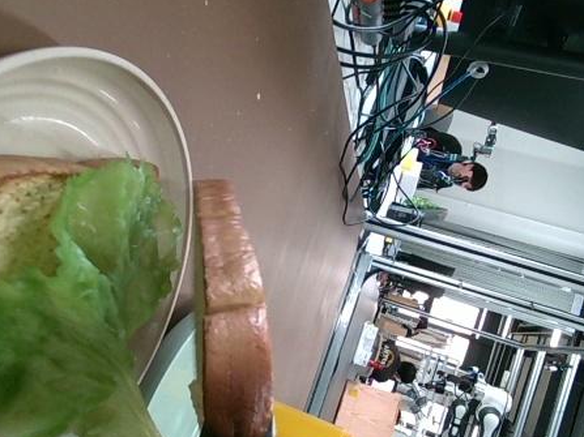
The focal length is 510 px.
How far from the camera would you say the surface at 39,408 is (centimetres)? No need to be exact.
19 centimetres
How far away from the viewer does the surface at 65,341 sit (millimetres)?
191 millimetres
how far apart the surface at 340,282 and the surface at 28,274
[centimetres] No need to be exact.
115 centimetres
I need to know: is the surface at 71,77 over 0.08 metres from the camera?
yes
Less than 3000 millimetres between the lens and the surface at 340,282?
yes
